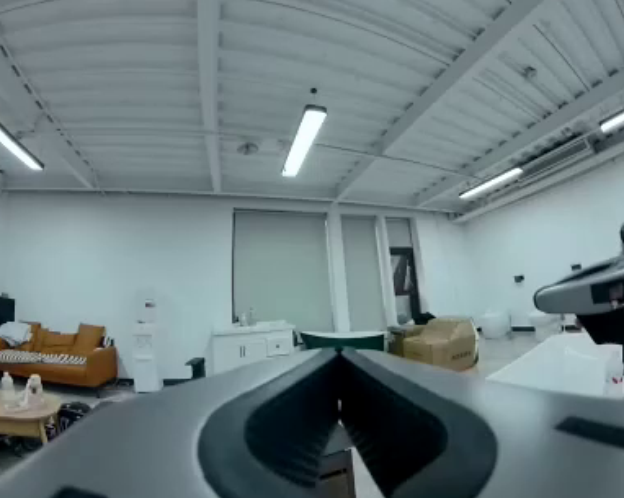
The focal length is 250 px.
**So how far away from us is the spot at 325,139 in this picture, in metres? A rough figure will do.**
Approx. 2.7 meters.

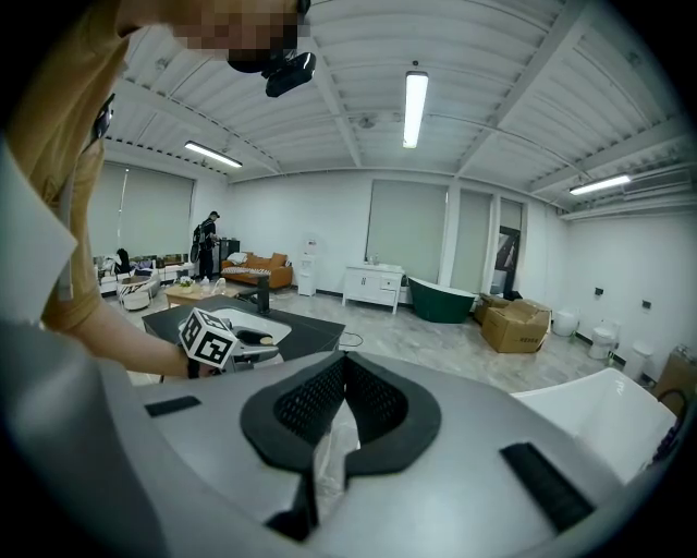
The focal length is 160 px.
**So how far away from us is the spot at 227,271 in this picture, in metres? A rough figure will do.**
Approx. 3.3 meters.

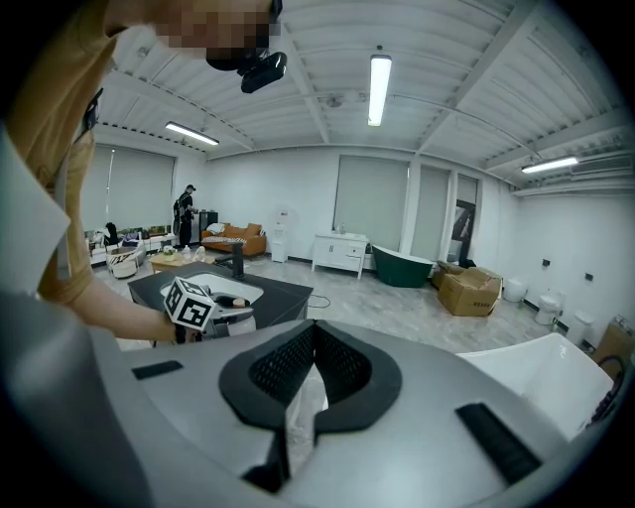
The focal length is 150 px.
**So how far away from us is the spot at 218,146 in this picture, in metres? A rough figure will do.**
Approx. 3.2 meters.

